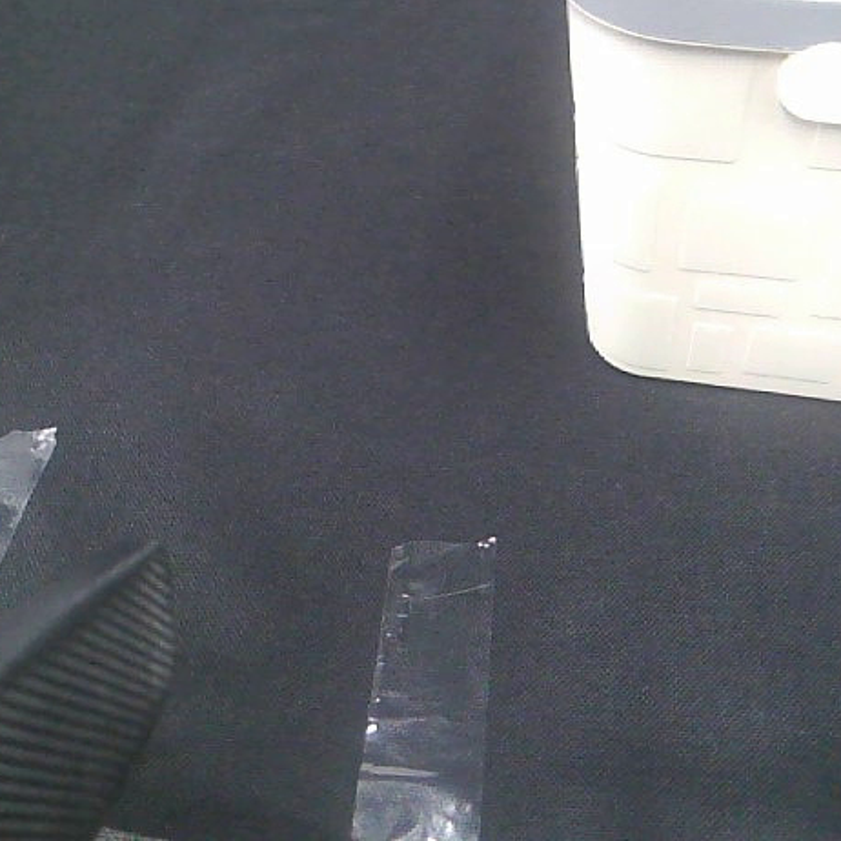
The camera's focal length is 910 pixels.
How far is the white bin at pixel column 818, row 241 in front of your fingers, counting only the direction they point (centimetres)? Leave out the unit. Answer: 22.4
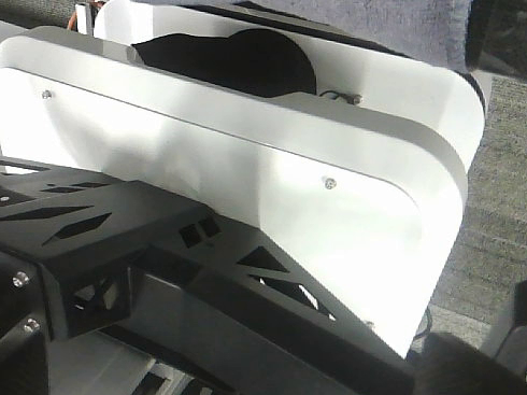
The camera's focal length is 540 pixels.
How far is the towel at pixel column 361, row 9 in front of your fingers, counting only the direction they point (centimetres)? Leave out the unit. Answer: 9.7
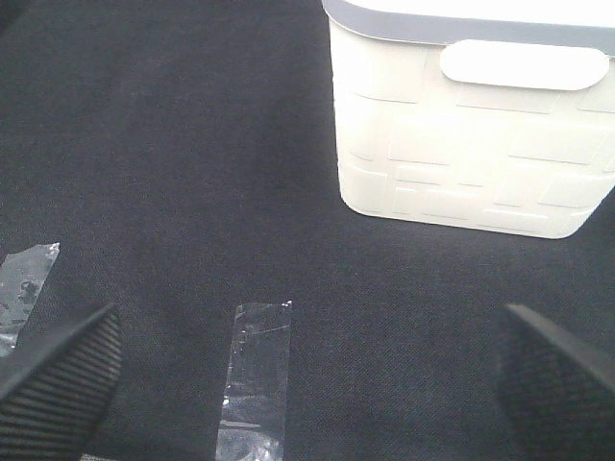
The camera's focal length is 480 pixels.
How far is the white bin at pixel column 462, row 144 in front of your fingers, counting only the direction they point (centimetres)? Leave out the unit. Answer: 22.4
